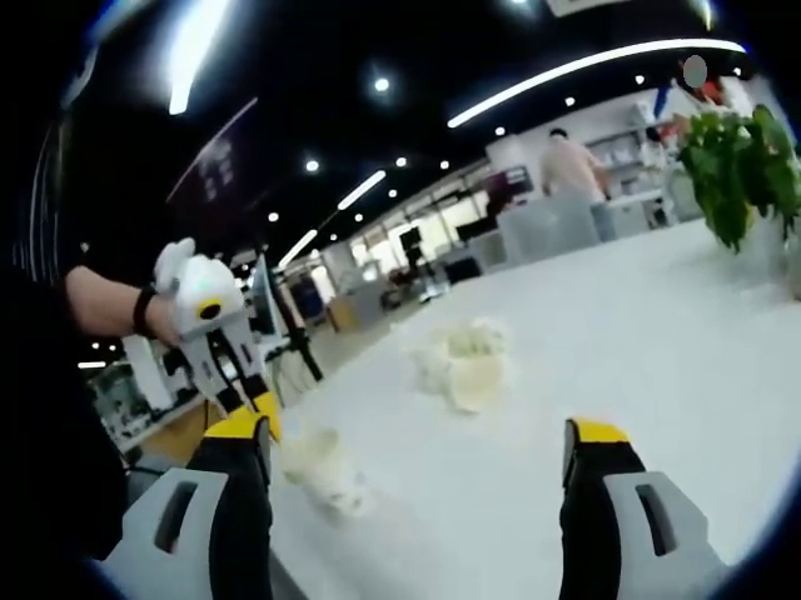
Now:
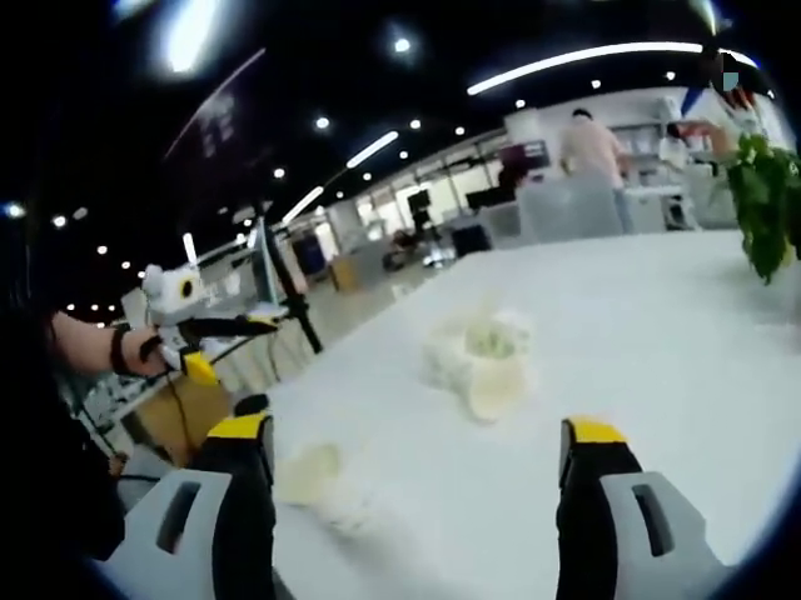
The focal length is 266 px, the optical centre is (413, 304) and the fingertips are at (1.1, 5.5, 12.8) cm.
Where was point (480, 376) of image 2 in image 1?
[460, 373]
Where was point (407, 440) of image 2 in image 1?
[400, 435]
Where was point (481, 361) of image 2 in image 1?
[460, 361]
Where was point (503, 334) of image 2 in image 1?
[480, 337]
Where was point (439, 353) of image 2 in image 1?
[426, 361]
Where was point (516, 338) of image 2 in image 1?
[491, 339]
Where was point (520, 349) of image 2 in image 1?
[496, 348]
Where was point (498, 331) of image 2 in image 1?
[476, 336]
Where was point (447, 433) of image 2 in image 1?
[435, 425]
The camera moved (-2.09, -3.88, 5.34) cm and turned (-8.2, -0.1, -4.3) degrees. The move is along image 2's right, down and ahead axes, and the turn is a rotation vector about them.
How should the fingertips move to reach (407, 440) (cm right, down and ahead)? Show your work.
Same point in image 1: (400, 435)
Lens distortion: small
Without the rotation = (400, 435) rotated by (8.2, 0.1, 4.3) degrees = (393, 389)
Disparity in y = 389 - 440 = -51 px
Pixels from centre = 389 - 304 = 85 px
Depth = (focal length × move down - pixels from centre × move ahead) / disparity = (266 × (-3.88) - 85 × 5.34) / (-51) = (-1032.08 - 453.9) / (-51) = -1485.98 / (-51) = 29.1 cm
Right of the camera ≈ -0.8 cm
Down from the camera ≈ 16.5 cm
Offset = (right, down, depth) - fingertips = (-0.8, 16.5, 29.1) - (1.1, 5.5, 12.8) = (-1.9, 11.0, 16.3) cm
Between the fingers? no
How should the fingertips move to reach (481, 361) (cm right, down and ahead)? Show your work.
Same point in image 1: (460, 361)
Lens distortion: small
Without the rotation = (460, 361) rotated by (8.2, 0.1, 4.3) degrees = (457, 325)
Disparity in y = 325 - 361 = -36 px
Pixels from centre = 325 - 304 = 21 px
Depth = (focal length × move down - pixels from centre × move ahead) / disparity = (266 × (-3.88) - 21 × 5.34) / (-36) = (-1032.08 - 112.14) / (-36) = -1144.22 / (-36) = 31.8 cm
Right of the camera ≈ 8.3 cm
Down from the camera ≈ 7.2 cm
Offset = (right, down, depth) - fingertips = (8.3, 7.2, 31.8) - (1.1, 5.5, 12.8) = (7.2, 1.7, 19.0) cm
Between the fingers? no
